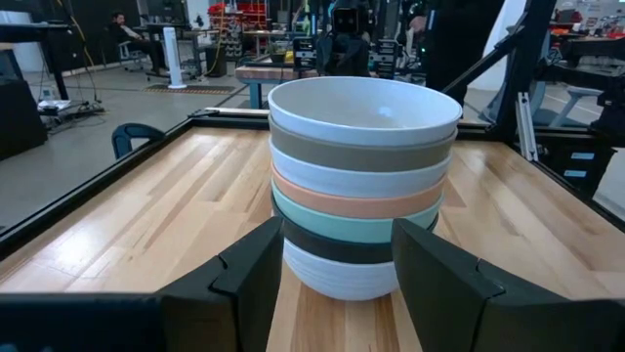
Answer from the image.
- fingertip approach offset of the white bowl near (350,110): 23cm
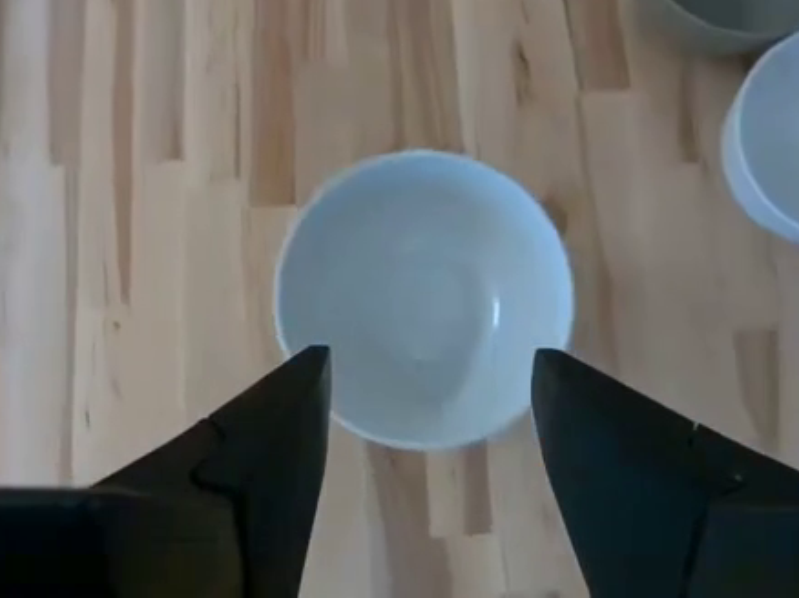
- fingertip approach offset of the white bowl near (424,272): 25cm
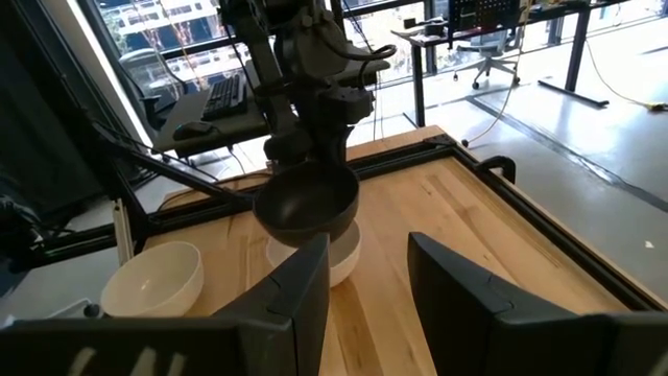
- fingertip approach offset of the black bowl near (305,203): 37cm
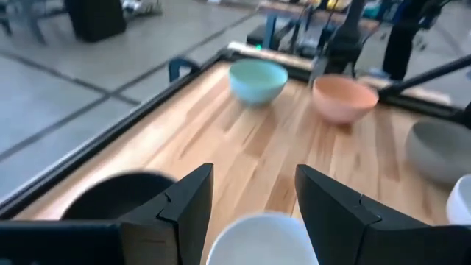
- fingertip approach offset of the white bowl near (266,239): 14cm
